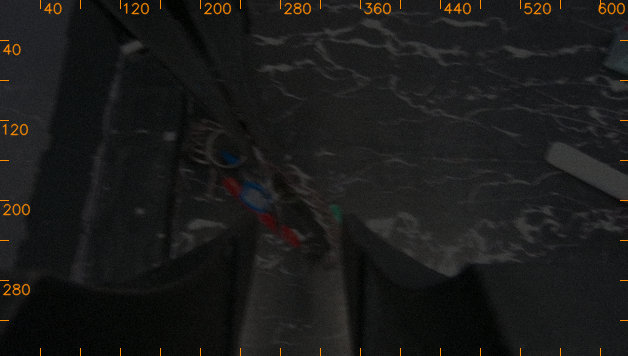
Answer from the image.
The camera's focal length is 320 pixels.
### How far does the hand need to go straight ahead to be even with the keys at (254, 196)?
3.5 cm ahead.

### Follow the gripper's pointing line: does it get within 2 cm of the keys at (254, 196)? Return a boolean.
False

